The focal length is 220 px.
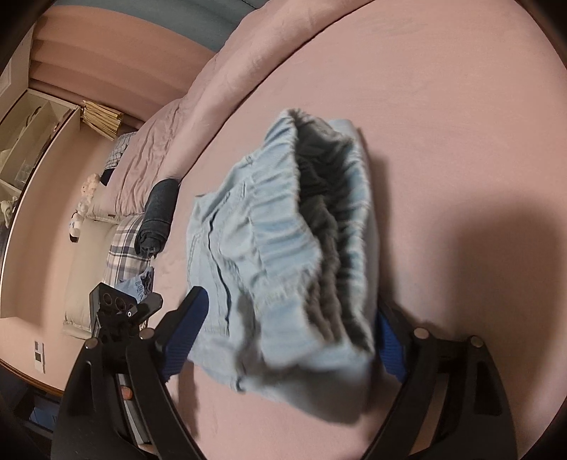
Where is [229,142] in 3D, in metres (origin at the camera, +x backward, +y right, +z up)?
(-0.382, -0.104, 0.169)

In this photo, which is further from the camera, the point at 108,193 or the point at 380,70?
the point at 108,193

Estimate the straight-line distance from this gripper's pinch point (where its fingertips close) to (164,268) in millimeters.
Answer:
466

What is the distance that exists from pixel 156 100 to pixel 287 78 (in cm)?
138.5

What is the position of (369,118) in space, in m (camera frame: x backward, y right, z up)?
(-0.134, 0.061, 0.081)

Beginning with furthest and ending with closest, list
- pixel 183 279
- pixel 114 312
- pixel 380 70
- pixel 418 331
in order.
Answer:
pixel 183 279, pixel 114 312, pixel 380 70, pixel 418 331

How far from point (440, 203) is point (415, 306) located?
4.8 cm

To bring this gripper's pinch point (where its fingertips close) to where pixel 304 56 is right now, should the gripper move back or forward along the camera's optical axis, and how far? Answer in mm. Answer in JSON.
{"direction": "forward", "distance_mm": 137}

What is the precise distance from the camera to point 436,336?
6.7 cm

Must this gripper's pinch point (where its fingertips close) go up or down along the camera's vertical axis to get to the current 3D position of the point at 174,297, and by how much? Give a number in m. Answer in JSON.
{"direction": "down", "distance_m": 0.081}

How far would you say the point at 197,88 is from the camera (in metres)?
0.82

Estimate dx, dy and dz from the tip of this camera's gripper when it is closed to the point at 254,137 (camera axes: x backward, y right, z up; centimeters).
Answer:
(-16.0, -4.4, 17.0)

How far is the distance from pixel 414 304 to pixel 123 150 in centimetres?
156.5

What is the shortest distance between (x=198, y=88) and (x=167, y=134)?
0.28 m

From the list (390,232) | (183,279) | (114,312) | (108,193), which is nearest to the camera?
(390,232)

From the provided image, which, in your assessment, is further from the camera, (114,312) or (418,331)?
(114,312)

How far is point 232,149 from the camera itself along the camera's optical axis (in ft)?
1.14

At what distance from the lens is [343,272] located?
92 millimetres

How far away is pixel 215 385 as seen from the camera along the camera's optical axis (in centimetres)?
17.5

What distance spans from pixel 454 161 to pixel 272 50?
0.39 metres

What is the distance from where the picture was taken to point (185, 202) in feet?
1.67

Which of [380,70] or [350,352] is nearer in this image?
[350,352]

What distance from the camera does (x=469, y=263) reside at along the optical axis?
0.07 metres

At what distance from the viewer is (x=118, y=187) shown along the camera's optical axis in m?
0.84

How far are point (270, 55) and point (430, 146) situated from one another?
0.37 metres

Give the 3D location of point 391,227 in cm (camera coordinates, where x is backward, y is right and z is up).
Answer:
(-10.1, 5.4, 0.2)

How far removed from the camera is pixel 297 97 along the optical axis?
23.1 cm
